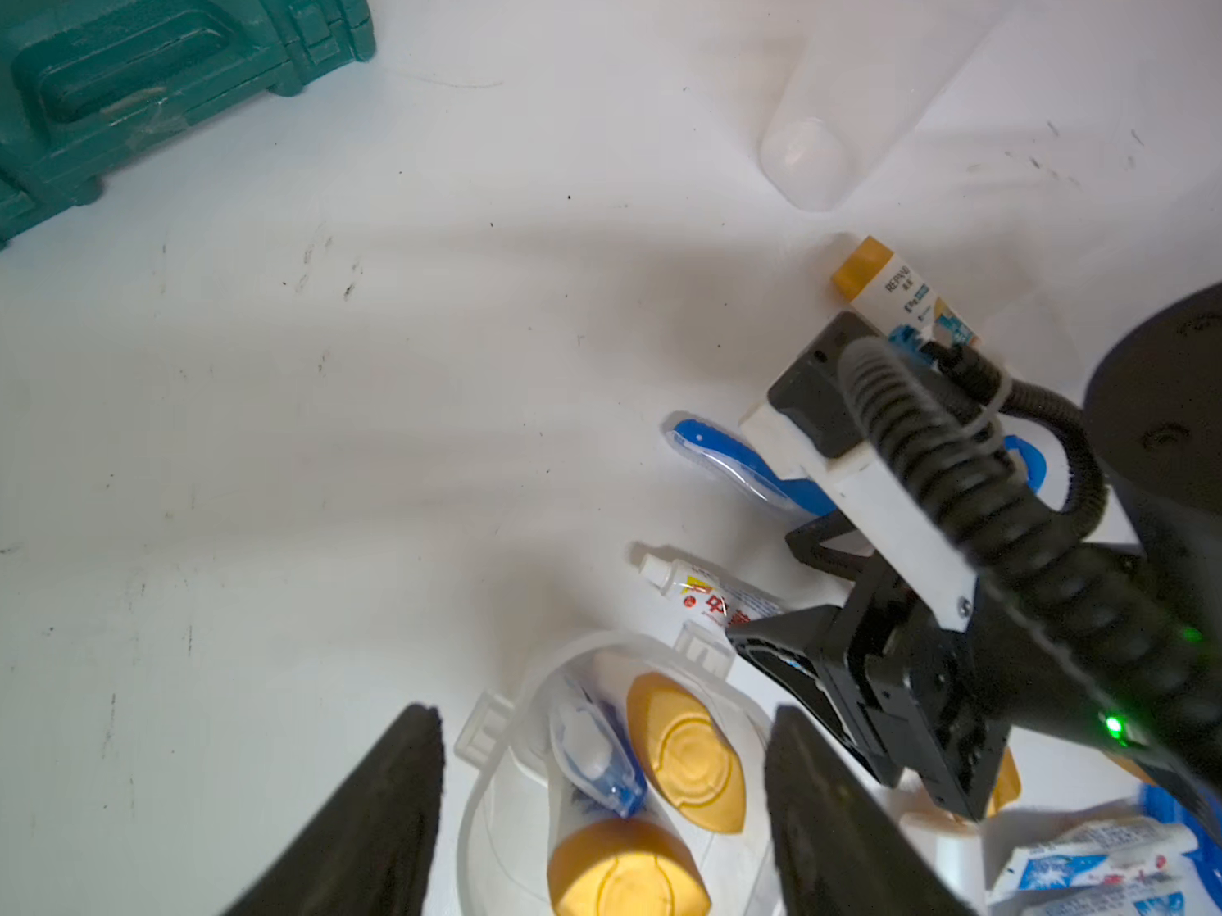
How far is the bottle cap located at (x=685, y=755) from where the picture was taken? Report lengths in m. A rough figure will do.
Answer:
~0.15 m
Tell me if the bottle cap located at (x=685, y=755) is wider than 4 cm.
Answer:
No
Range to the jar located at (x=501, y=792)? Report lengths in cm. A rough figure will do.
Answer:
~24 cm
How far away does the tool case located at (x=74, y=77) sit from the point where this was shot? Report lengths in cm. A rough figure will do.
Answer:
~27 cm
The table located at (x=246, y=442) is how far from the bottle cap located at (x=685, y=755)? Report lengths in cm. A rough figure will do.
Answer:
~24 cm
